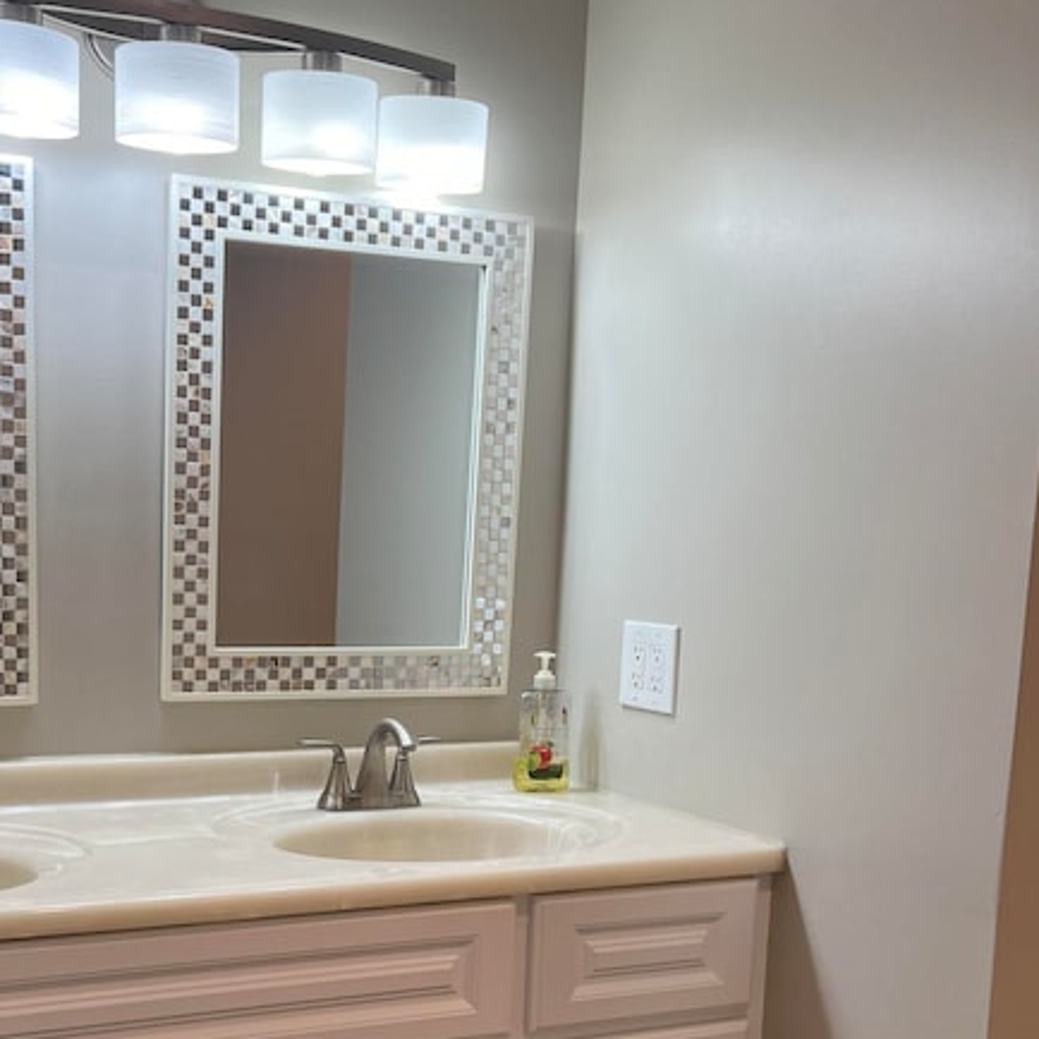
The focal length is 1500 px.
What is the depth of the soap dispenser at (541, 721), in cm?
225.6
